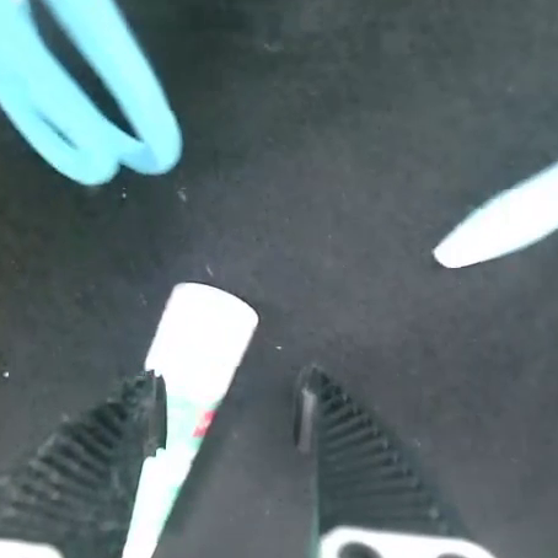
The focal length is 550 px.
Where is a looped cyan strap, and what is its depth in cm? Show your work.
Location: (89, 114)
Endpoints: (4, 111), (126, 21)
Size in pixels = √((126 − 4)² + (111 − 21)²) = 152 px
Real size ≈ 3.4 cm
Distance = focal length × real size / size in pixels = 550 × 3.4 / 152 = 12.3 cm
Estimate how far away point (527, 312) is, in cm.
14.8
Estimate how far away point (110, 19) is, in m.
0.117
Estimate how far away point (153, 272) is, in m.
0.143
